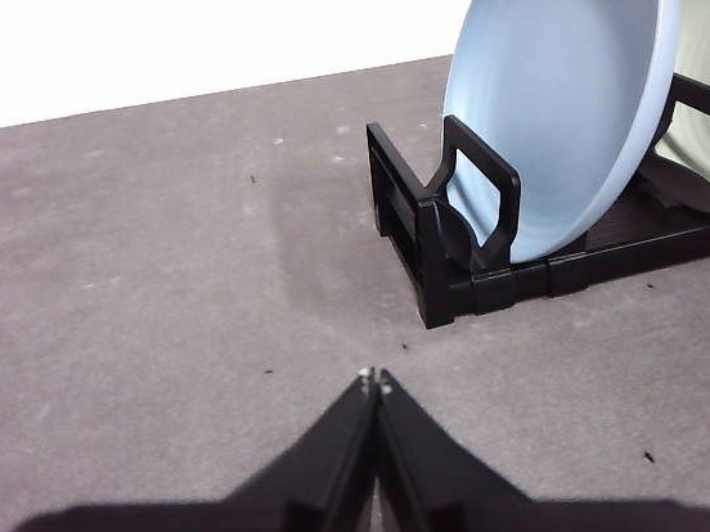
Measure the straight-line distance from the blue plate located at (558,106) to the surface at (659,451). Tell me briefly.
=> My estimate is 18.7 centimeters.
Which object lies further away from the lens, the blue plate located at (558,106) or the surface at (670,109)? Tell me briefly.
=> The surface at (670,109).
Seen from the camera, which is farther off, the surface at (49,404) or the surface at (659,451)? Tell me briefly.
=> I think the surface at (49,404).
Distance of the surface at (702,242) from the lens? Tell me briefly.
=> That's 33.5 centimeters.
